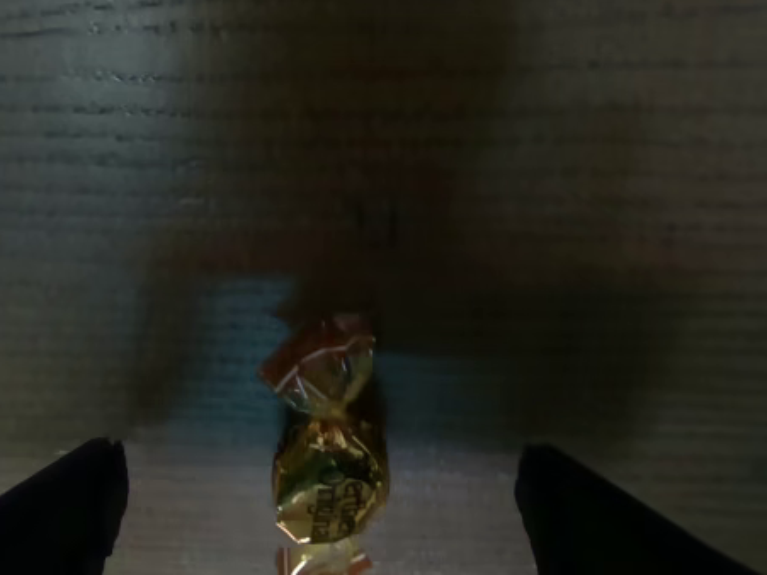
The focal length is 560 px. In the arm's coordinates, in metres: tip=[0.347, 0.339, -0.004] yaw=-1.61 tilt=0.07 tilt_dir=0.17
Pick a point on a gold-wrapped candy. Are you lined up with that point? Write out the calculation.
Gold-wrapped candy: at (329, 456)
Spot straight below the gripper: (330, 444)
Error right in the picture ≈ 0.001 m
Error up in the picture ≈ 0.005 m, ignoring height (the point only appears below the landing spot because of the viewpoint)
Picture right, in the arm's axes = (cos(yaw), sin(yaw)) = (cos(-1.61), sin(-1.61)) = (-0.039, -0.999)
Picture up, in the arm's axes = (-sin(yaw), cos(yaw)) = (0.999, -0.039)
Move = error right · picture right + error up · picture up = 0.001 · (-0.039, -0.999) + 0.005 · (0.999, -0.039) = (0.005, -0.001) m
Target = tip + move = (0.347, 0.339) + (0.005, -0.001) = (0.352, 0.338) m
Length of the move = √(0.005² + (-0.001)²) = 0.005 m
Lined up (within 0.02 m)? 0.005 < 0.02, so yes
